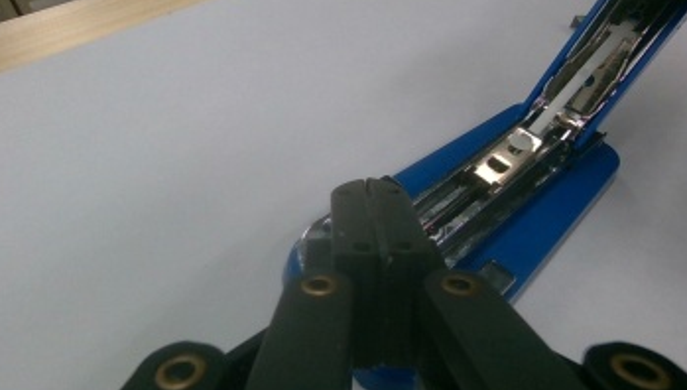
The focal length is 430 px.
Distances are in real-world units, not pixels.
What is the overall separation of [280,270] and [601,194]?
0.12 meters

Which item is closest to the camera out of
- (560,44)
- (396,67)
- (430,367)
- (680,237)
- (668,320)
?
(430,367)

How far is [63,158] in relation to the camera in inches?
6.49

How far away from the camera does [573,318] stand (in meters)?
0.14

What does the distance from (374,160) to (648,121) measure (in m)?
0.13

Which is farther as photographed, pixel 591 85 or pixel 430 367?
pixel 591 85

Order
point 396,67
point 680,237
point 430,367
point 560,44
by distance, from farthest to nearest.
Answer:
point 560,44 > point 396,67 > point 680,237 > point 430,367

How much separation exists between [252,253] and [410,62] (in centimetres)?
13.5

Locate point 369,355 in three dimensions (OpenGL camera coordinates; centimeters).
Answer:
(0.5, -3.1, -8.2)

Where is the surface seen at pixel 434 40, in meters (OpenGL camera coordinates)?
(0.050, 0.085, -0.236)

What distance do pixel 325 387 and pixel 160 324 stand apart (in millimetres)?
91

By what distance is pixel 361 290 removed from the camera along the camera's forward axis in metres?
0.08

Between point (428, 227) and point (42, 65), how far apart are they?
0.21 metres

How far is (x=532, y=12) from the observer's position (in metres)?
0.26

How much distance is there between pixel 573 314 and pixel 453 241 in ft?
0.21

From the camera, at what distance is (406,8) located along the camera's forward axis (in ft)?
0.84

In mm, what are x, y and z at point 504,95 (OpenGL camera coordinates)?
(77, 48, -208)

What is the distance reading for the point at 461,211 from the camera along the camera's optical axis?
12.1 cm

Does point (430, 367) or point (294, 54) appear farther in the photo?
point (294, 54)

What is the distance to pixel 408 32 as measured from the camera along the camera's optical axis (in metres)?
0.24

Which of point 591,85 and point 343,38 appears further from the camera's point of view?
point 343,38

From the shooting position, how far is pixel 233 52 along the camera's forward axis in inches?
8.61

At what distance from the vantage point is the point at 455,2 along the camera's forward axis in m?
0.27
